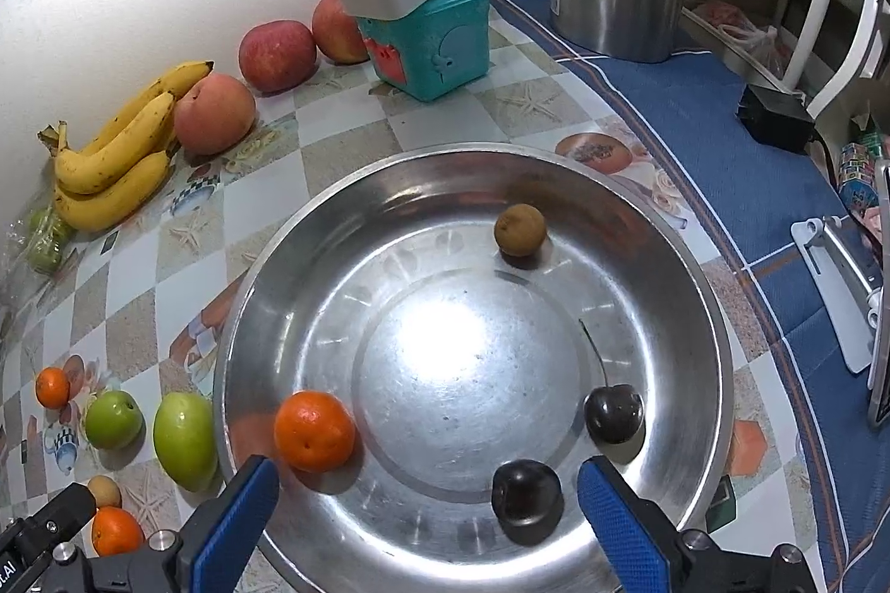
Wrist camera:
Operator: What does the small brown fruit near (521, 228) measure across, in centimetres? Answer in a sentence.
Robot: Edge to edge, the small brown fruit near (521, 228) spans 2.6 centimetres.
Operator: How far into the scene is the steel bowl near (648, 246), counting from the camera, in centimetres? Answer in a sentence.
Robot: The range from the camera to the steel bowl near (648, 246) is 16.0 centimetres.
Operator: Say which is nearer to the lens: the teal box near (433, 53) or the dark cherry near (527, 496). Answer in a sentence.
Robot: Between the teal box near (433, 53) and the dark cherry near (527, 496), the lens is nearest to the dark cherry.
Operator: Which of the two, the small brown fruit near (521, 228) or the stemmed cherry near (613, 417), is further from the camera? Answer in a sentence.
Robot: Comparing the small brown fruit near (521, 228) with the stemmed cherry near (613, 417), the object at greater depth is the small brown fruit.
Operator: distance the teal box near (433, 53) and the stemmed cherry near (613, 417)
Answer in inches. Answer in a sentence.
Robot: The stemmed cherry near (613, 417) lies at a distance from the teal box near (433, 53) of about 9.6 inches.
